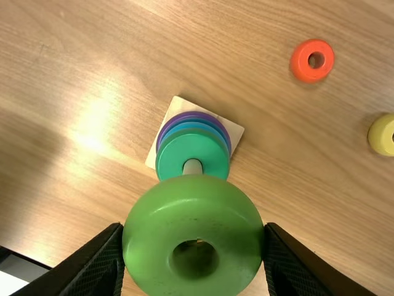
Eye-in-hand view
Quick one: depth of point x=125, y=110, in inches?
10.8 in
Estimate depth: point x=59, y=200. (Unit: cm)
29.6 cm
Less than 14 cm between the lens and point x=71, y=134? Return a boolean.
false
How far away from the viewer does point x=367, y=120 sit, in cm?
27.6 cm
